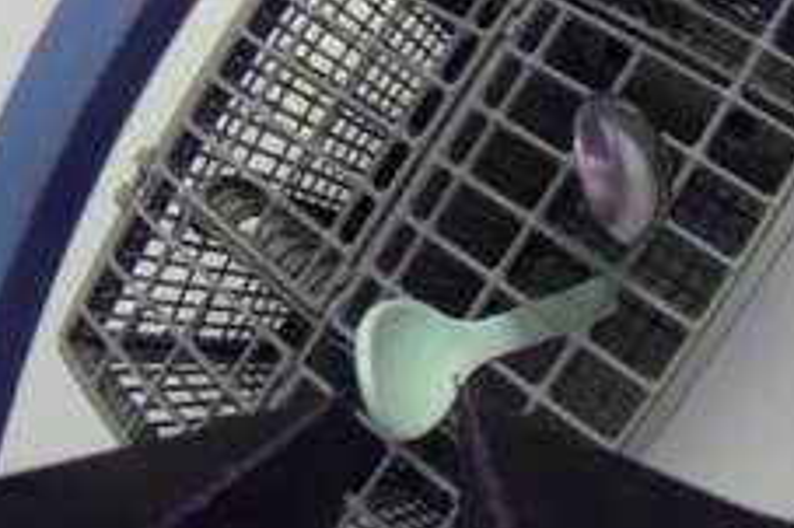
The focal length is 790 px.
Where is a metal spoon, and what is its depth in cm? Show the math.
Location: (617, 159)
Edges: (604, 97), (636, 240)
Apparent size = √((636 - 604)² + (240 - 97)²) = 147 px
True size ≈ 2.6 cm
Distance = focal length · true size / apparent size = 790 · 2.6 / 147 = 14.0 cm
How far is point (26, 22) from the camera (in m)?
0.434
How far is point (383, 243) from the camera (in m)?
0.175
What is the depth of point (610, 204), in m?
0.136
